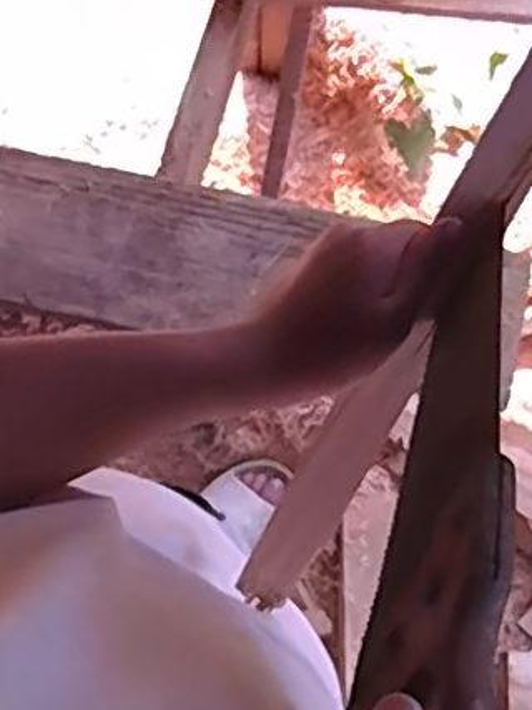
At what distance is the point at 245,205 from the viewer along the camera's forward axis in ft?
3.002

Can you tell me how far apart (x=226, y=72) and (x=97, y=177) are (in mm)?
179

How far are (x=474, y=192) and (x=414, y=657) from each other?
269 mm

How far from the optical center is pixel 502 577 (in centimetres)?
33.1

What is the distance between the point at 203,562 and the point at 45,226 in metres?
0.446

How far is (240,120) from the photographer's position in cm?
142.6

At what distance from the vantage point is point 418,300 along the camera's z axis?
501 millimetres

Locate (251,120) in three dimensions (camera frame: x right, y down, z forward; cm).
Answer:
(-2.1, -36.6, 147.7)

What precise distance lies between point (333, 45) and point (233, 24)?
1.451 ft

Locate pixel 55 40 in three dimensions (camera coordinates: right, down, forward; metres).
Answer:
(-0.313, -0.469, 1.428)

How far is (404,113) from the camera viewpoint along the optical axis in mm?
1412

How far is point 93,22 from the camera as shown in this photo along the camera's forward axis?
56.06 inches

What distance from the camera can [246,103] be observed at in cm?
145.7

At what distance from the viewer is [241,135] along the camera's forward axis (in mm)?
1434

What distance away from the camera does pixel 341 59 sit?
1375mm

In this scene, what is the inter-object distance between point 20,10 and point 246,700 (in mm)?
1246

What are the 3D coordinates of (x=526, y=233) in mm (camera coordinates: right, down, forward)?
(411, -191, 1467)
